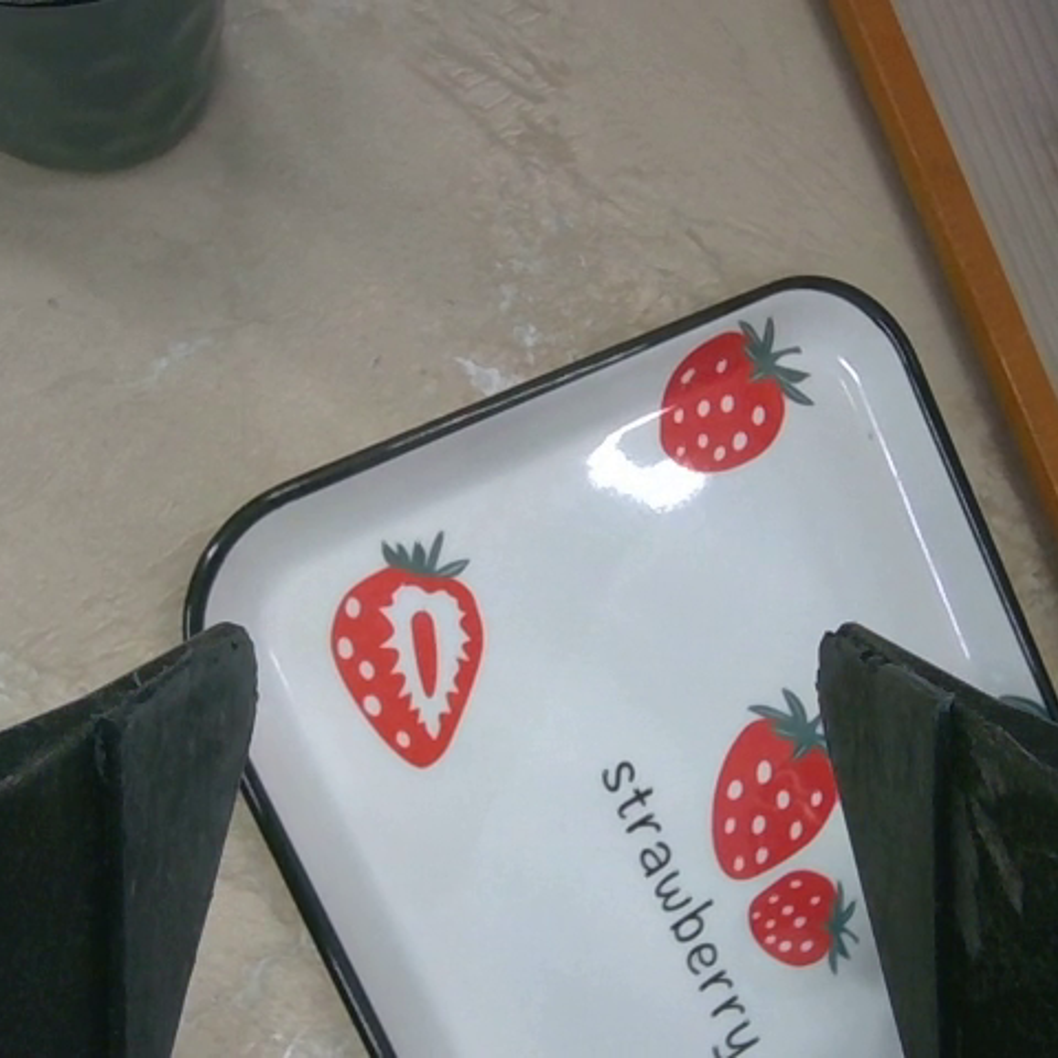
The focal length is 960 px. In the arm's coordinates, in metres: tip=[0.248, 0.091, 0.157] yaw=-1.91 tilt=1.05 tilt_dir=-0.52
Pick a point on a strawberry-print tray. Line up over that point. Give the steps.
Strawberry-print tray: pixel (538, 594)
Where the gripper would land: (397, 652)
Offset right in the picture: about 0.045 m
Offset up in the picture: about 0.018 m
Picture right, in the arm's axes = (cos(yaw), sin(yaw)) = (cos(-1.91), sin(-1.91)) = (-0.333, -0.943)
Picture up, in the arm's axes = (-sin(yaw), cos(yaw)) = (0.943, -0.333)
Move = offset right * picture right + offset up * picture up = 0.045 * (-0.333, -0.943) + 0.018 * (0.943, -0.333) = (0.002, -0.048) m
Target = tip + move = (0.248, 0.091) + (0.002, -0.048) = (0.250, 0.043) m
Distance to move = sqrt(0.002^2 + (-0.048)^2) = 0.048 m
Lined up before the move (within 0.02 m)? 0.048 >= 0.02, so no
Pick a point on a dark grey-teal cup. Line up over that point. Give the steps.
Dark grey-teal cup: pixel (71, 78)
Where the gripper would land: (397, 652)
Offset right in the picture: about -0.090 m
Offset up in the picture: about 0.137 m
Picture right, in the arm's axes = (cos(yaw), sin(yaw)) = (cos(-1.91), sin(-1.91)) = (-0.333, -0.943)
Picture up, in the arm's axes = (-sin(yaw), cos(yaw)) = (0.943, -0.333)
Move = offset right * picture right + offset up * picture up = -0.090 * (-0.333, -0.943) + 0.137 * (0.943, -0.333) = (0.159, 0.039) m
Target = tip + move = (0.248, 0.091) + (0.159, 0.039) = (0.407, 0.130) m
Distance to move = sqrt(0.159^2 + 0.039^2) = 0.164 m
Lined up before the move (within 0.02 m)? 0.164 >= 0.02, so no
